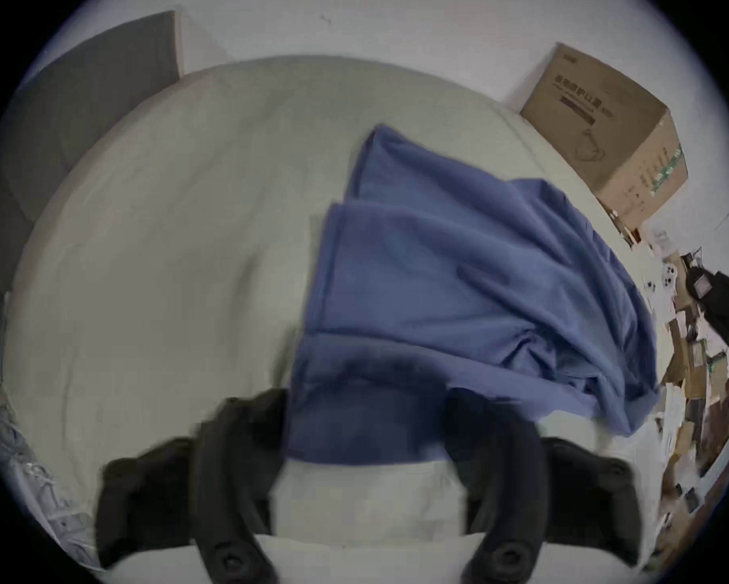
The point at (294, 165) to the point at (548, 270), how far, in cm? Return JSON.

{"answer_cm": 26.2}

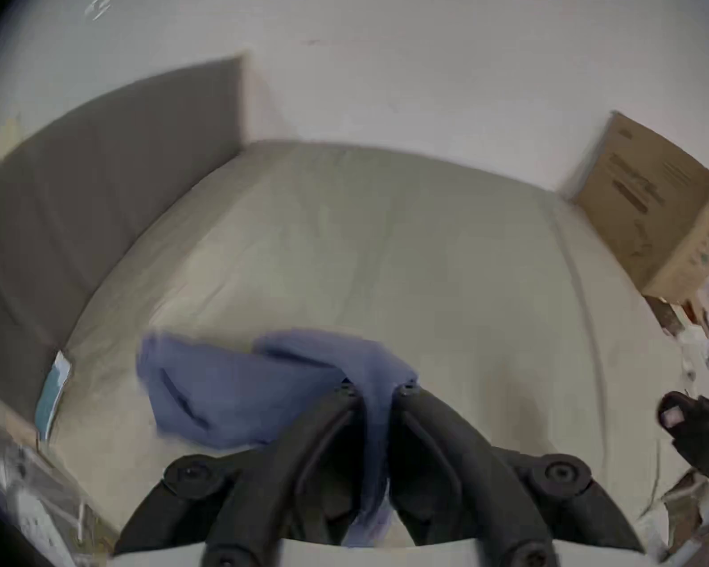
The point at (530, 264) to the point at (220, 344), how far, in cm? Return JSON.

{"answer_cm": 63.8}

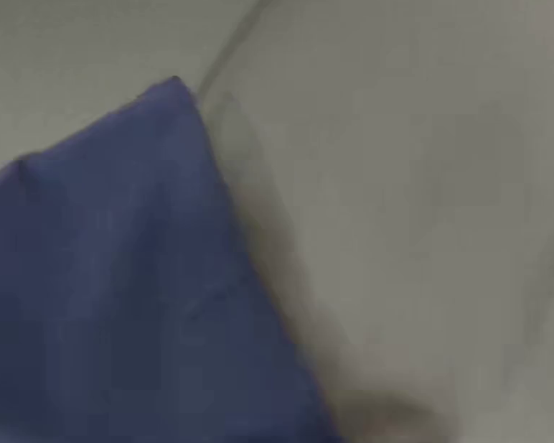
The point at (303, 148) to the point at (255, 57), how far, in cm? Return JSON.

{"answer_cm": 7.3}

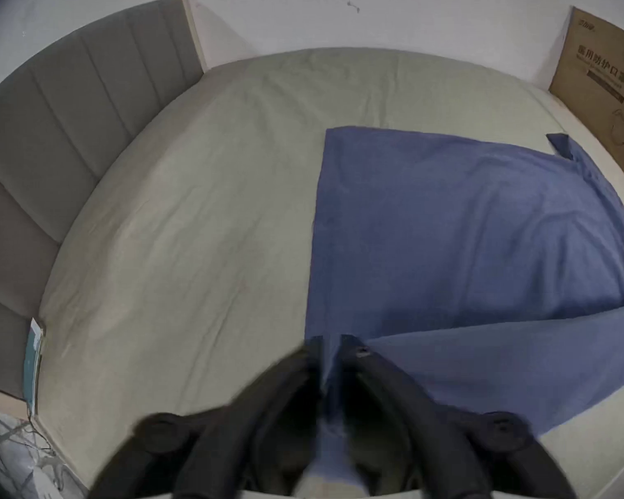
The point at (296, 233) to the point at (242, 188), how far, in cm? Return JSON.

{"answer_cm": 9.9}

